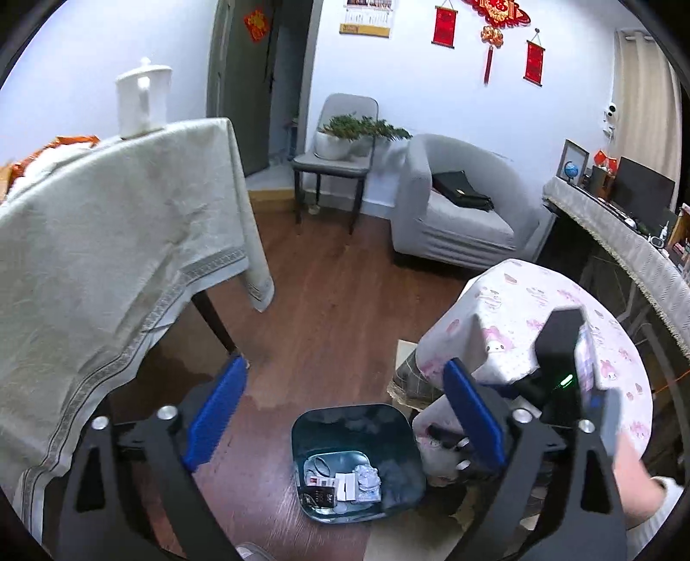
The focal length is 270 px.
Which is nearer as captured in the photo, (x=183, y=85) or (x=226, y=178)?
(x=226, y=178)

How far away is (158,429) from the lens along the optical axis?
65mm

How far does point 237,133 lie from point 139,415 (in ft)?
7.482

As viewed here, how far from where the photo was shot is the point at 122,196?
0.217 meters

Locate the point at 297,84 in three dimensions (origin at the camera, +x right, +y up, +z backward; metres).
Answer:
(-0.550, 2.427, -2.484)

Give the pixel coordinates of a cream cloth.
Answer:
(108, 258)

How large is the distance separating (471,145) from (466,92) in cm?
36.4

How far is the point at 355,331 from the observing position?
985 millimetres

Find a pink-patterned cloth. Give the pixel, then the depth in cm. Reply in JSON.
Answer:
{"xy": [512, 316], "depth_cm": 34.6}

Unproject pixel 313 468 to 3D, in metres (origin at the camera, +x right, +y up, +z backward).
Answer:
(-0.078, -0.475, -0.572)

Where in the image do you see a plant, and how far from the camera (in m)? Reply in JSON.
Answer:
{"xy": [340, 143], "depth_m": 1.253}

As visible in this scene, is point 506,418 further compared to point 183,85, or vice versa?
point 183,85

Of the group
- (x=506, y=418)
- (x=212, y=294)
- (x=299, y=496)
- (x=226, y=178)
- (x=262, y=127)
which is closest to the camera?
(x=506, y=418)

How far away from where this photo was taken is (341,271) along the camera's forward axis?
1268 mm

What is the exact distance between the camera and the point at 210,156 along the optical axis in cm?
34.1

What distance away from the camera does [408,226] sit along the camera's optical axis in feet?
3.836

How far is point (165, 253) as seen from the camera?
0.325 metres

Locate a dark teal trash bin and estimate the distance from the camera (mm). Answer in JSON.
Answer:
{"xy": [357, 464], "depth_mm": 592}

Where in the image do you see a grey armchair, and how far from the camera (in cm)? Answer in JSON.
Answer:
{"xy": [456, 212], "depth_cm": 112.5}

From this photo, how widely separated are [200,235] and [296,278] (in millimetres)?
814

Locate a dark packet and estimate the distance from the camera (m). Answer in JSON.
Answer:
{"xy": [321, 492], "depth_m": 0.466}

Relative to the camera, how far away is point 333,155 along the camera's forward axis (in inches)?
51.41

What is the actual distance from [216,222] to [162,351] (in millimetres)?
672
